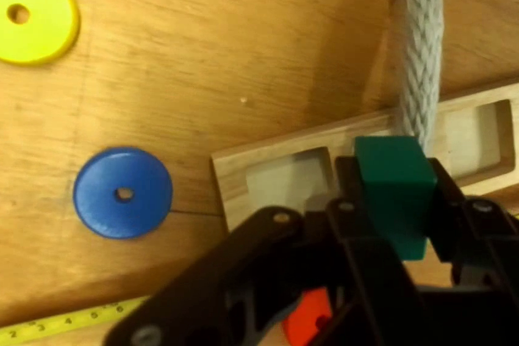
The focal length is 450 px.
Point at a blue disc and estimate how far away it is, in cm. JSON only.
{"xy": [123, 188], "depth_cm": 18.3}
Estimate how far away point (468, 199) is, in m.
0.14
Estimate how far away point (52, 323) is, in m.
0.18
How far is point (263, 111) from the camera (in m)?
0.20
